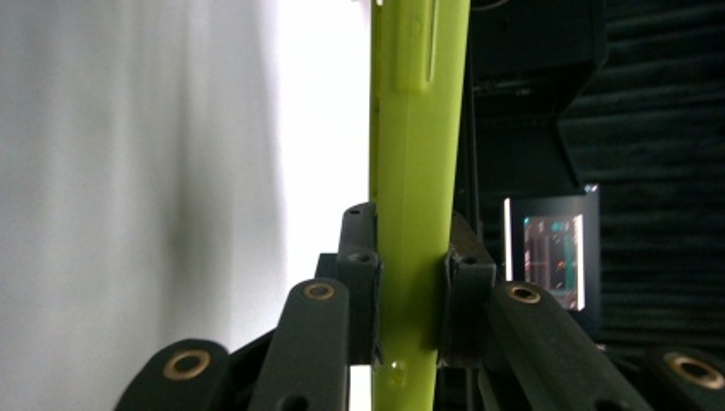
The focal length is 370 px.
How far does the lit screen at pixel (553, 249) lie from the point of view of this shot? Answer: 152.7 cm
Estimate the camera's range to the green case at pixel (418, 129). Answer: 7.2 cm
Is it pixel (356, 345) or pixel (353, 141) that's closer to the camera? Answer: Pixel (356, 345)
